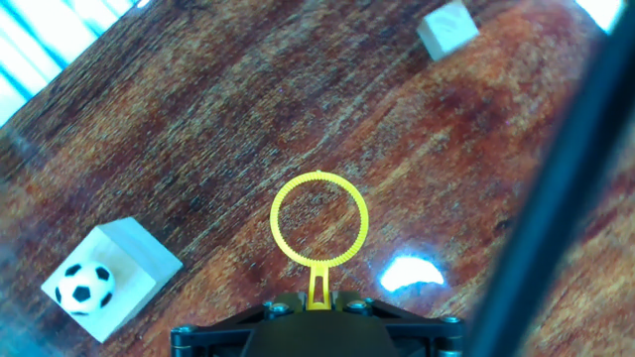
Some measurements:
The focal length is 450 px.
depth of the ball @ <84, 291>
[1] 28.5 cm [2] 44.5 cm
1

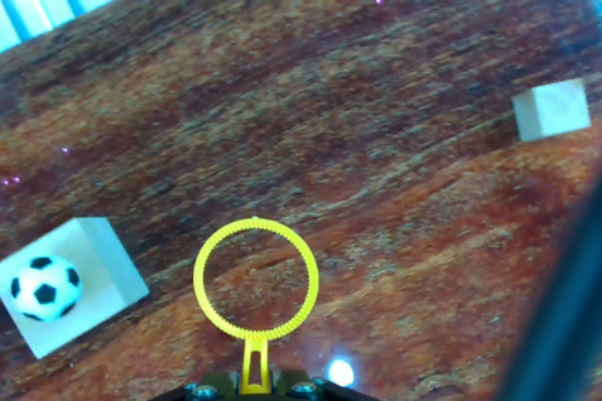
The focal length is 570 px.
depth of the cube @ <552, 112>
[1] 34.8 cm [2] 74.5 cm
1

